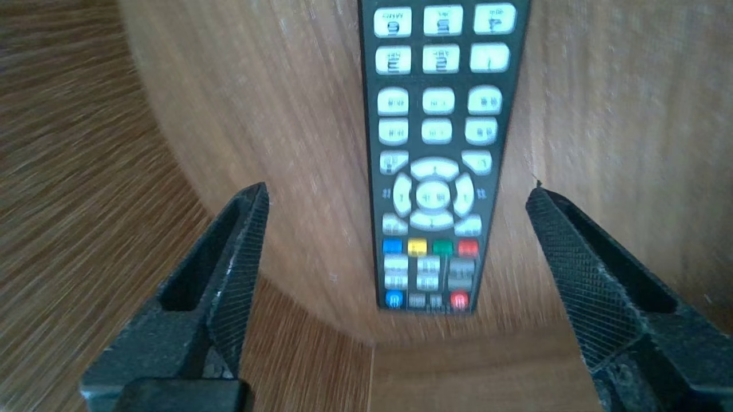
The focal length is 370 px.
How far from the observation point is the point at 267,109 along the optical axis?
0.466 feet

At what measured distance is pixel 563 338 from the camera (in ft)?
0.63

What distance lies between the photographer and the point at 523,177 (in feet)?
0.49

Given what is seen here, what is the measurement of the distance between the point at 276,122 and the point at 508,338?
0.529 feet

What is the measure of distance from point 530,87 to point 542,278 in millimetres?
96

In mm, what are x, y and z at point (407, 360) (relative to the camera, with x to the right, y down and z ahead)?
(22, 86, 212)

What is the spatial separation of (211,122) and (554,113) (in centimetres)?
13.0

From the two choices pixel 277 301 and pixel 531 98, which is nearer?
pixel 531 98

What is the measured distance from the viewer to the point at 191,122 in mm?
147

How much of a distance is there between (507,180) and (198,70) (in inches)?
4.94

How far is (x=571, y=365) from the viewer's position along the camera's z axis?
0.18m

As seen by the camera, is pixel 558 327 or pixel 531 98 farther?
pixel 558 327

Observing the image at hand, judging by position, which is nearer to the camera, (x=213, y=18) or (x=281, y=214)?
(x=213, y=18)

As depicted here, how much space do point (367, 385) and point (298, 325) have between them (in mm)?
53

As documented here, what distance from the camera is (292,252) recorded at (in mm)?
181

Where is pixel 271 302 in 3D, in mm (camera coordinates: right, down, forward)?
(-51, 49, 193)

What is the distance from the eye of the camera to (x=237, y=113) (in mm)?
143

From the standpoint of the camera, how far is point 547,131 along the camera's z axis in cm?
13.7

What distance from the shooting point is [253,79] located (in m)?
0.14

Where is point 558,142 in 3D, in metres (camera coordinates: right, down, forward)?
(0.072, -0.025, 0.140)

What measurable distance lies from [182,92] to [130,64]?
0.069ft
